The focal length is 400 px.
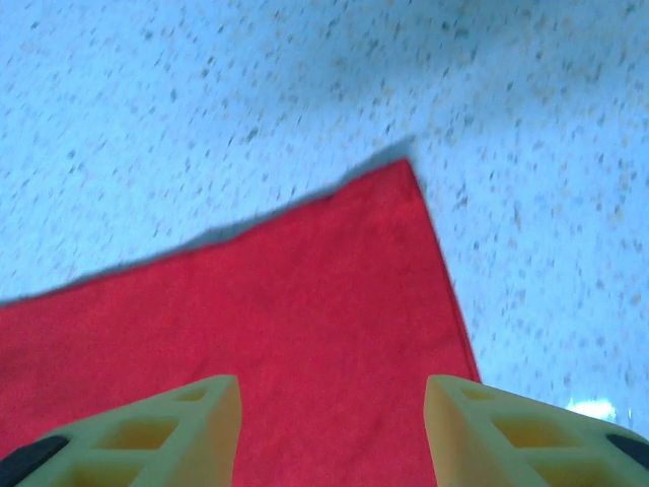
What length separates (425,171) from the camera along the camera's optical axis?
0.570ft

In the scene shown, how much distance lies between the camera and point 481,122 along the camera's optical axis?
165 millimetres

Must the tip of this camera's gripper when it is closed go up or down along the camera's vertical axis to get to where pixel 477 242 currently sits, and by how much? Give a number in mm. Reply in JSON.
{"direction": "up", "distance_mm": 37}

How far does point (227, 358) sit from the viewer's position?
0.21 meters

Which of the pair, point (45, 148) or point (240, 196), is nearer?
point (240, 196)

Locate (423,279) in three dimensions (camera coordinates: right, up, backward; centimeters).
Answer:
(4.4, -1.4, -18.0)

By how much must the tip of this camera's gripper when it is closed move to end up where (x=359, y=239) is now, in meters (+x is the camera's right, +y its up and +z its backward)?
(0.014, 0.038, -0.090)

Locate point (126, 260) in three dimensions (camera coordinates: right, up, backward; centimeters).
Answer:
(-11.1, -0.7, -21.9)

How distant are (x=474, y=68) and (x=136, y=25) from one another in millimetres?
164

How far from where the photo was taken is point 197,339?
21.2 cm

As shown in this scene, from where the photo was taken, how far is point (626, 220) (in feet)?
0.52

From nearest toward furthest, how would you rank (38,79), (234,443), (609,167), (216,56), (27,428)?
(234,443), (609,167), (216,56), (38,79), (27,428)

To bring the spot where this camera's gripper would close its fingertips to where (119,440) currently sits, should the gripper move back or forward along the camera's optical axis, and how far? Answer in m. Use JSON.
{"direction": "back", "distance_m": 0.024}

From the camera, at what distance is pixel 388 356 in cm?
18.8

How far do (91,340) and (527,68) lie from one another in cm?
26.2

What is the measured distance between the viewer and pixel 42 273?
235 millimetres

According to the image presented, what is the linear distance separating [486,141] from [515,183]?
0.070 ft

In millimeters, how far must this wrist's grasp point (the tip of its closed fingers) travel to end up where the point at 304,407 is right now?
120

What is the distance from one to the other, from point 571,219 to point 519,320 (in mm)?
48

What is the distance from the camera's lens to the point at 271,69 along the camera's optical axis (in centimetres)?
18.3

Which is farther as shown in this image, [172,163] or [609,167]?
[172,163]

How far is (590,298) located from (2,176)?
315 millimetres

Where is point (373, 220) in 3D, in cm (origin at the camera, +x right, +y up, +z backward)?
(2.1, 1.2, -18.0)

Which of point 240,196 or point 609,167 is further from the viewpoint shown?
point 240,196

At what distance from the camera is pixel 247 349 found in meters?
0.20

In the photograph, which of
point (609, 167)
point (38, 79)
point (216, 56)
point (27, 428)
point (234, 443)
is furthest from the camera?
point (27, 428)

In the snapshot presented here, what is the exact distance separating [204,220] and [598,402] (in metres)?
0.20
